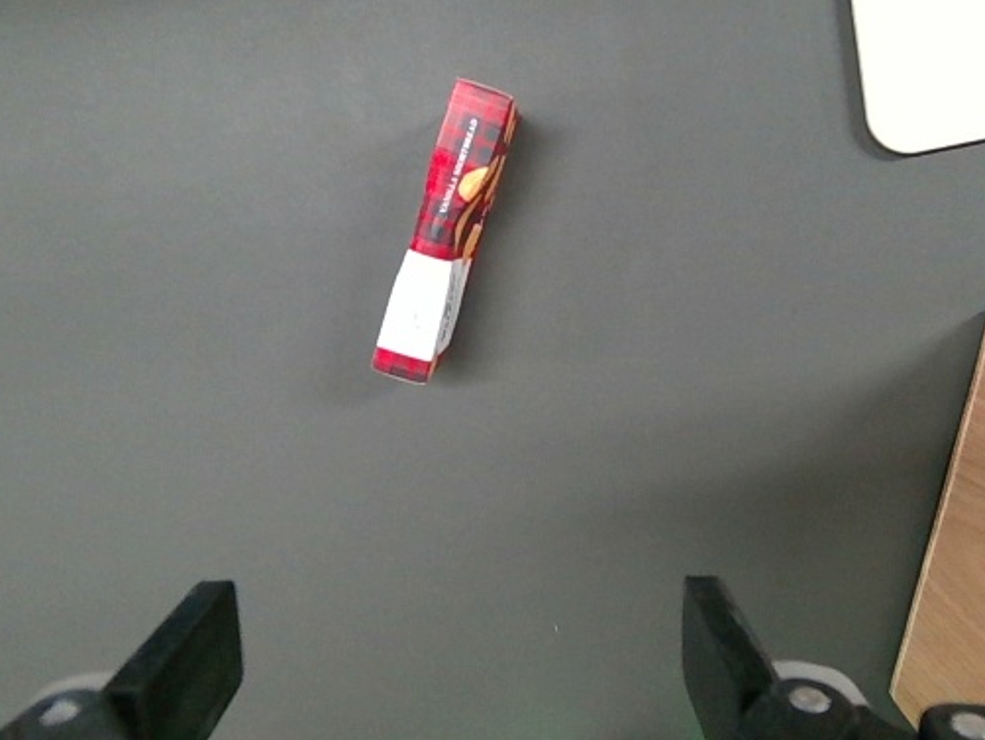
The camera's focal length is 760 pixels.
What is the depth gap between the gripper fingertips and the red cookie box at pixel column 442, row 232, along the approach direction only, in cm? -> It's 37.0 centimetres.
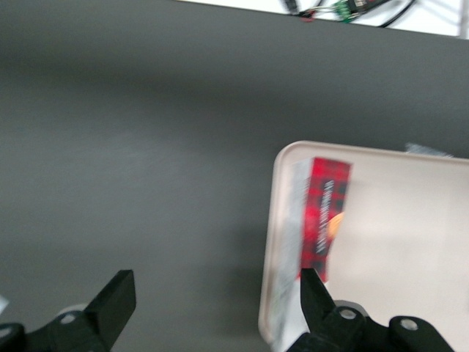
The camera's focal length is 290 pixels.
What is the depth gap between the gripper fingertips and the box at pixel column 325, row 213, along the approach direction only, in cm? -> It's 9.9 centimetres.
